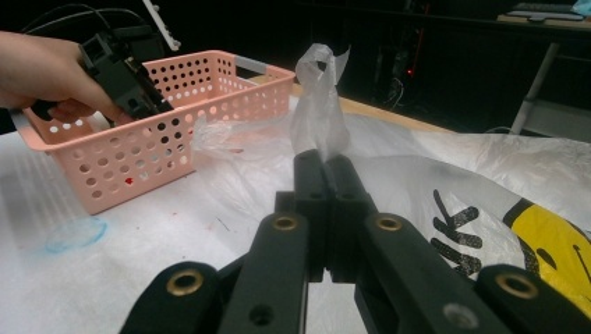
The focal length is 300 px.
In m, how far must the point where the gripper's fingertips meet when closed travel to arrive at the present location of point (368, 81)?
1.766

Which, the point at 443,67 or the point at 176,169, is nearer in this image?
the point at 176,169

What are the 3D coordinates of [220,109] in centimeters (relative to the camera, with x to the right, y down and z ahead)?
(-8.4, -6.5, 34.3)

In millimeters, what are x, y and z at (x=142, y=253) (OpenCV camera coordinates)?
(-128, 74, 254)

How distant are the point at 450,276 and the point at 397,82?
6.678ft

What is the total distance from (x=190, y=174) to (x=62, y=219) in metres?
0.128

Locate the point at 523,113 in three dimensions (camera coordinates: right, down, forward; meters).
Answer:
(1.049, -0.246, 1.380)

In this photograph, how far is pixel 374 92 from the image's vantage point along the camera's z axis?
1804mm

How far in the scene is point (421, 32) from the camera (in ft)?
6.095

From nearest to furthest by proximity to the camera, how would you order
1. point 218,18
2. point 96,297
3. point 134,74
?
1. point 96,297
2. point 134,74
3. point 218,18

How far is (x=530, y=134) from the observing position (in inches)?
55.72

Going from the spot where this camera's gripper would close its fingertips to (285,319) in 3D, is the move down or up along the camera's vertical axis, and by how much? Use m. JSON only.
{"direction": "down", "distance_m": 0.017}

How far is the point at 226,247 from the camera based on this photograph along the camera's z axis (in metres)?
0.259

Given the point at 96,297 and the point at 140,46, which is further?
the point at 140,46

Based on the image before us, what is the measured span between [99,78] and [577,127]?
1.727 m

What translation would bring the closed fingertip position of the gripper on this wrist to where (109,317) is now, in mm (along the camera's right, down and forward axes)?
(-136, 97, 94)

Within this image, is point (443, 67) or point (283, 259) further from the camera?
point (443, 67)

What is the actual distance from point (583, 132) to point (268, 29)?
144.6 centimetres

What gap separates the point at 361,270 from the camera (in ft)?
0.254

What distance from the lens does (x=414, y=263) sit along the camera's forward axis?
59 mm

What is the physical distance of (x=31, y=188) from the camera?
0.333 meters

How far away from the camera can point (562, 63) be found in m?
1.246

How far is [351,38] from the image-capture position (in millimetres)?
1670

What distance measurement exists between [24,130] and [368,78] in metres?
1.690

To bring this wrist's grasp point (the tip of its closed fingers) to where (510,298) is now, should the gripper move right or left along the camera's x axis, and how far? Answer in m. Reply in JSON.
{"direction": "right", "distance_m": 0.029}

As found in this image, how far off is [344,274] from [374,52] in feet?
5.797

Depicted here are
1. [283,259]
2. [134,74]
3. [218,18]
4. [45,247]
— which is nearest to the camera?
[283,259]
